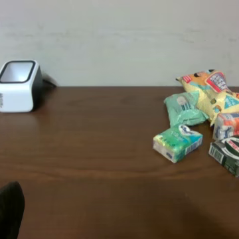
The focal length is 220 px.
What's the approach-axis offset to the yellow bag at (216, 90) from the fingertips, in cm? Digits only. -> 38.1
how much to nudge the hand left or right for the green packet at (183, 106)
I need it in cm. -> right 11.1
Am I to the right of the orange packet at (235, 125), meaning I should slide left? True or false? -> False.
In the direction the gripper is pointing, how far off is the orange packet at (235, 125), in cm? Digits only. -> 26.1
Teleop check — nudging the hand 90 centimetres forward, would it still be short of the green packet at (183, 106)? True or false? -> False.
